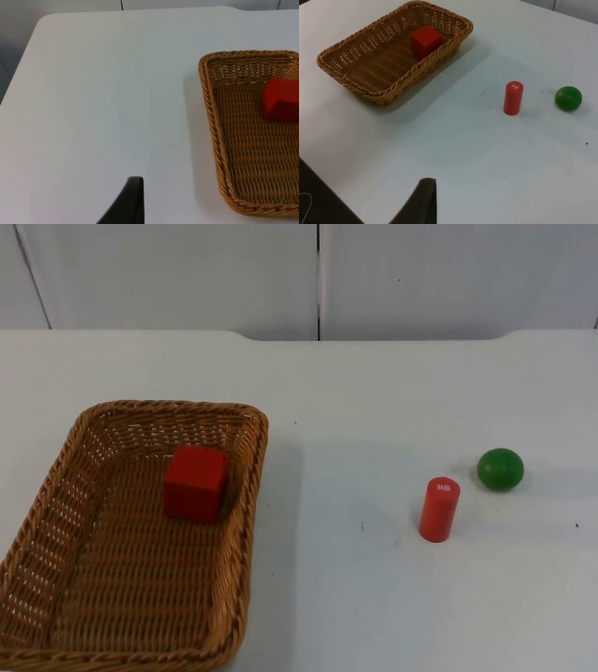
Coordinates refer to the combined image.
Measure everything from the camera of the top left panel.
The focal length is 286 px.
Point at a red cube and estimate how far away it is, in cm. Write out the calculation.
Position in the image: (280, 99)
Opposite edges: (280, 78), (280, 121)
Span in pixels = 121 − 78 = 43 px
True span ≈ 7.0 cm
Distance = focal length × true span ÷ span in pixels = 286 × 7.0 ÷ 43 = 46.6 cm
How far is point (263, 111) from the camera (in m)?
0.486
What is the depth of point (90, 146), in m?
0.482
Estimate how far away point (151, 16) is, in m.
0.733
